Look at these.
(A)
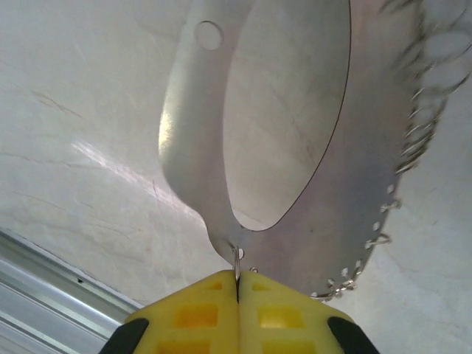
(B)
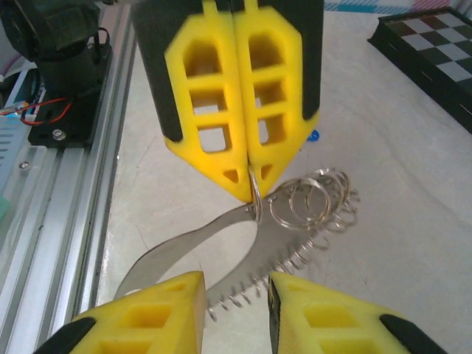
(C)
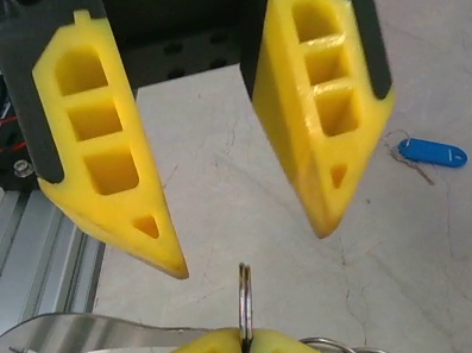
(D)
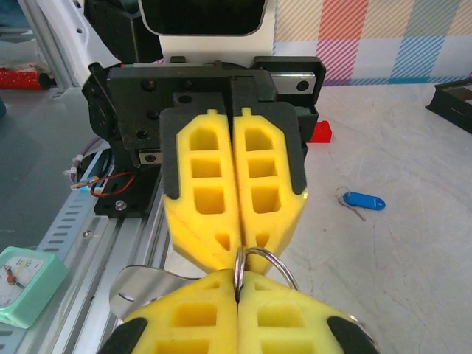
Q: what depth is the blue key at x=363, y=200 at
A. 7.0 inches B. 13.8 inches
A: B
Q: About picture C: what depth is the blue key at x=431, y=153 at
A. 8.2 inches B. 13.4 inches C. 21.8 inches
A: B
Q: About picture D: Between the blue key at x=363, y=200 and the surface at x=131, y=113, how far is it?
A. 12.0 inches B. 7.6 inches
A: A
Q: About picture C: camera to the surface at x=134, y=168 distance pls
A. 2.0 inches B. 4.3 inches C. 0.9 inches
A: B
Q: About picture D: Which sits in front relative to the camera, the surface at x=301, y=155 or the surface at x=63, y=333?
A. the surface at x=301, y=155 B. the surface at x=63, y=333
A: A
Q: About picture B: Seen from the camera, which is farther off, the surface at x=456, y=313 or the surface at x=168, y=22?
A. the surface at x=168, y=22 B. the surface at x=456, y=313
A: B
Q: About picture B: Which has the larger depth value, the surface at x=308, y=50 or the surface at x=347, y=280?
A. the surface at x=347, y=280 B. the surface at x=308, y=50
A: A
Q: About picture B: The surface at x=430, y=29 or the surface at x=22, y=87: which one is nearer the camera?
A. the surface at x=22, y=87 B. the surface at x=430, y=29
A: A
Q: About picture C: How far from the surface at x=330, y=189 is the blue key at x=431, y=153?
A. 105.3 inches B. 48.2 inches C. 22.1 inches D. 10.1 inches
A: D
